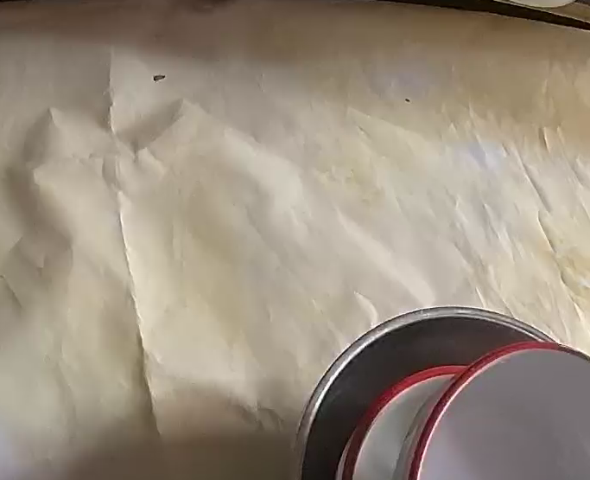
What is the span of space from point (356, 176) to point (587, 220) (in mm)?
133

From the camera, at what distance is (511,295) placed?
0.903 feet

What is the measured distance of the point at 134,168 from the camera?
252 mm

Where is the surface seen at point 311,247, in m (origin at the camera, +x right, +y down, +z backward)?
(0.006, 0.003, -0.258)

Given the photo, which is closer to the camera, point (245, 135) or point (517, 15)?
point (245, 135)

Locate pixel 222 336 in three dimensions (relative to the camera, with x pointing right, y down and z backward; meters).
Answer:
(-0.026, 0.033, -0.226)

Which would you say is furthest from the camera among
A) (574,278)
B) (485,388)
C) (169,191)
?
(574,278)

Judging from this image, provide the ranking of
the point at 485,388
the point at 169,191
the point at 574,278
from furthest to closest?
the point at 574,278
the point at 169,191
the point at 485,388

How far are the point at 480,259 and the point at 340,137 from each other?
3.30 inches

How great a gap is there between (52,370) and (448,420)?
128 millimetres

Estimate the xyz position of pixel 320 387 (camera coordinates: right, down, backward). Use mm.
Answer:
(7, 40, -173)

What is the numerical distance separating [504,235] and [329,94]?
0.106 m

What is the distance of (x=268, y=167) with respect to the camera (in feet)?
0.893

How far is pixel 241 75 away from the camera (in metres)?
0.292

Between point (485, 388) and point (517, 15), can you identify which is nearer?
point (485, 388)

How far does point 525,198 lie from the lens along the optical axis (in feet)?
1.026

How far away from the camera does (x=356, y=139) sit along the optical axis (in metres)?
0.296

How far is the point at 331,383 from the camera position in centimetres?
17.3

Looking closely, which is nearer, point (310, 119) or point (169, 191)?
point (169, 191)

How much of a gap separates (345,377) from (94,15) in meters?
0.201

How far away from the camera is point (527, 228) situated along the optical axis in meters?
0.301

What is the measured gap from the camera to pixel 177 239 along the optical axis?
9.53 inches

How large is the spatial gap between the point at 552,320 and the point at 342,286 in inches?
3.97
